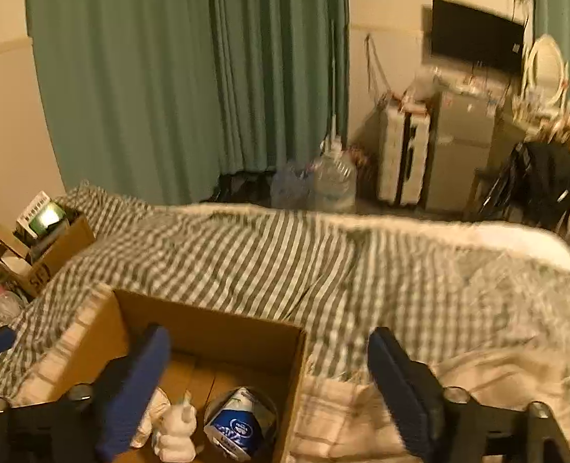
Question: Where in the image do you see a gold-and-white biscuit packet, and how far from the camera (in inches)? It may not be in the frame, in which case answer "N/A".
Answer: N/A

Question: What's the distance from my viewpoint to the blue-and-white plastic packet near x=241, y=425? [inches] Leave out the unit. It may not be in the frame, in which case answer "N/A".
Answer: 11

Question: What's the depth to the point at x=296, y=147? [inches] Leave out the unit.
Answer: 92

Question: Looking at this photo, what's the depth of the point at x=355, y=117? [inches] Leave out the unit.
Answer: 85

